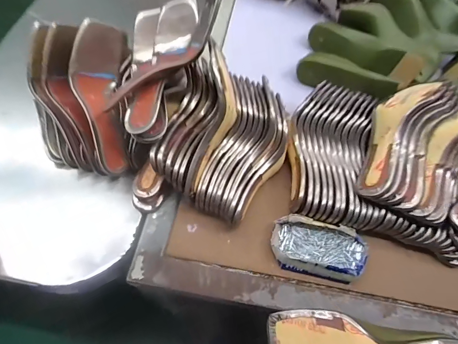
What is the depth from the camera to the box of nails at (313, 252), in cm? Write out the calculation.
Edges: (270, 237), (366, 261)
True size parallel to the image plane ≈ 14.2 cm
Size in pixels = √((366 − 270)² + (261 − 237)²) = 99 px
Focal length ≈ 300 px
Distance = focal length × true size / size in pixels = 300 × 14.2 / 99 = 43.0 cm
